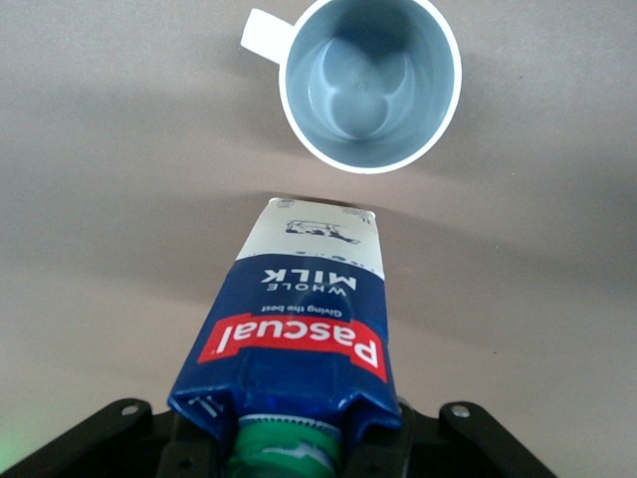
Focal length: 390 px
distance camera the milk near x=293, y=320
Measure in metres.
0.124 metres

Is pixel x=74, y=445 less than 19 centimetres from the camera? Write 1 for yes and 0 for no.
1

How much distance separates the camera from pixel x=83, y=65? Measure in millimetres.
265 millimetres

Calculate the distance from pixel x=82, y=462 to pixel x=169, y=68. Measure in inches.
9.7 inches

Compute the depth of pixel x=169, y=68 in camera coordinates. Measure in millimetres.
262 millimetres

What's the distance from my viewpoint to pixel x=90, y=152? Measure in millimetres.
288 millimetres

